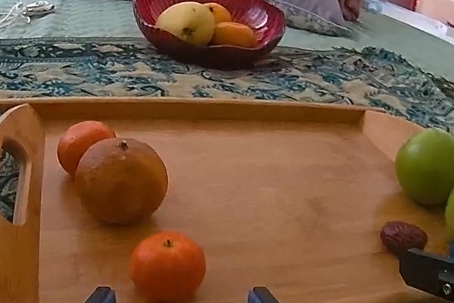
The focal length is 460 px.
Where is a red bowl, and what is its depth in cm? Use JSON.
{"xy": [249, 11], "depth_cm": 65.0}
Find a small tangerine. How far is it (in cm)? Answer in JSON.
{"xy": [167, 267], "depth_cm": 20.3}
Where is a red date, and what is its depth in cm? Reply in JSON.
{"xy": [403, 236], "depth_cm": 25.5}
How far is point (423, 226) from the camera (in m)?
0.294
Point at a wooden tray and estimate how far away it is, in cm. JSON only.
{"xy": [267, 192], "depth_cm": 30.8}
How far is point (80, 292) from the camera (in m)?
0.214
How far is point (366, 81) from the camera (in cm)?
59.7
